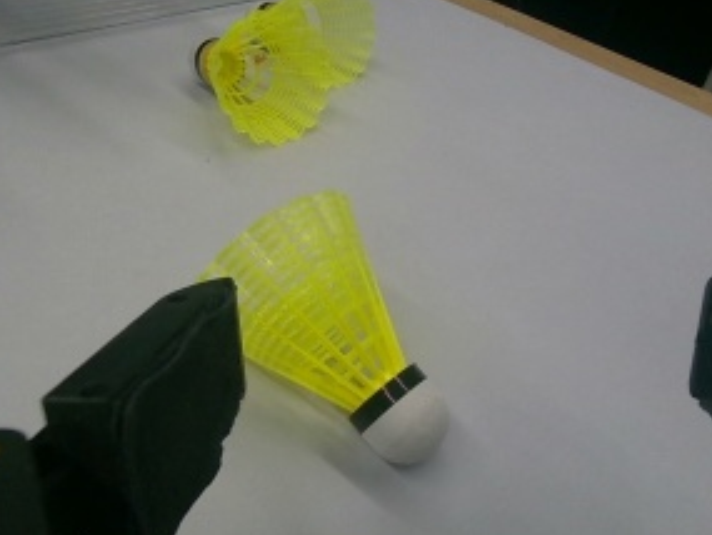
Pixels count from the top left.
Depth check: is the spot at pixel (353, 463) in front of the spot at pixel (76, 221) from the camera's point of view?
A: No
B: Yes
Answer: B
What distance is the spot at pixel (191, 341) from the camera at?
A: 0.037 metres
B: 0.076 metres
C: 0.155 metres
Answer: B
What depth would a depth sensor at the camera report for the spot at pixel (368, 343)?
A: 0.161 metres
B: 0.092 metres
Answer: A
the spot at pixel (688, 173) or the spot at pixel (458, 353) nearer to camera
A: the spot at pixel (688, 173)
B: the spot at pixel (458, 353)
Answer: B
The spot at pixel (101, 131) — depth?
A: 0.445 metres
B: 0.283 metres
Answer: B
